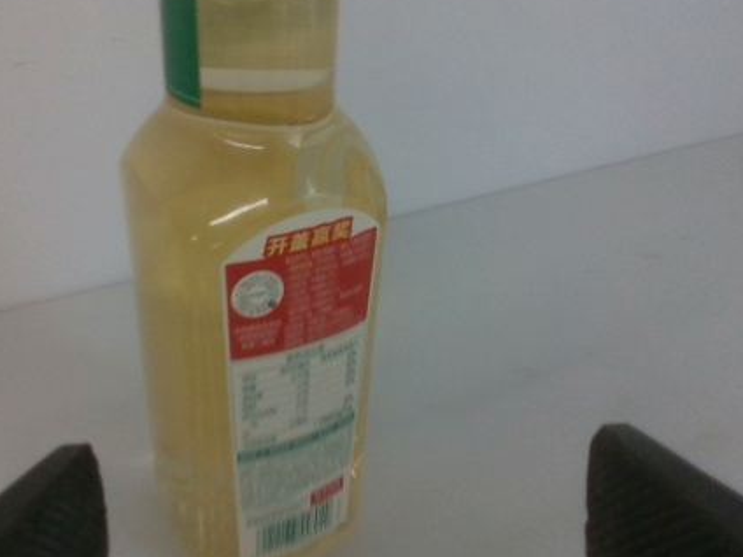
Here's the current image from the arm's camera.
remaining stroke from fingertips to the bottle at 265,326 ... 7.7 centimetres
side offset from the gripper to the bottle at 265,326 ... 1.9 centimetres left
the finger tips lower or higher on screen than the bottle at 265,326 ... lower
